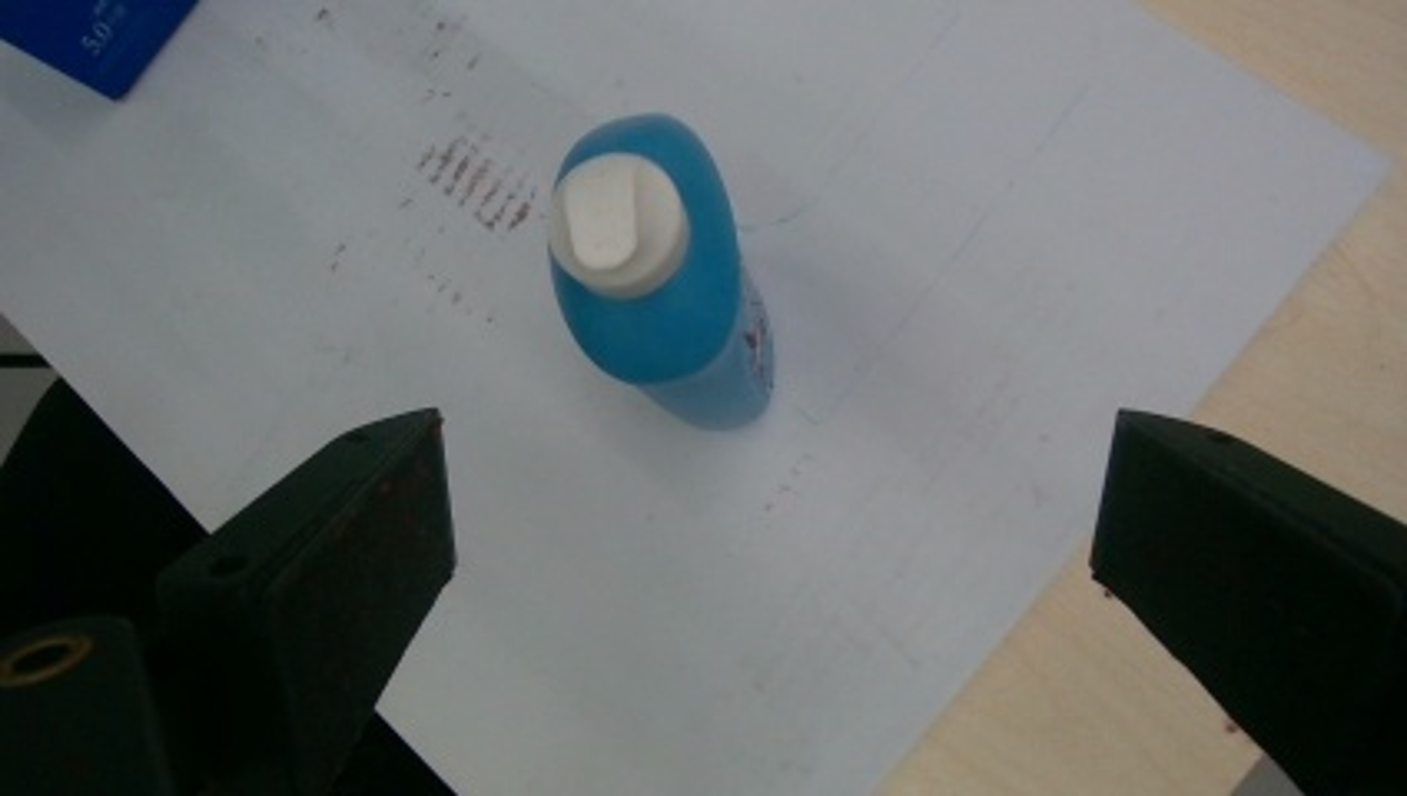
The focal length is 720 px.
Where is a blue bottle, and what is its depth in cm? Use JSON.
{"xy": [658, 293], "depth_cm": 17.8}
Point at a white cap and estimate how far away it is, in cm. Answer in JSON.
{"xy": [618, 237], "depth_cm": 16.0}
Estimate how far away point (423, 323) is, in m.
0.383
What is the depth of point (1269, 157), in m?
0.328
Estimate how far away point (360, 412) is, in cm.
38.2
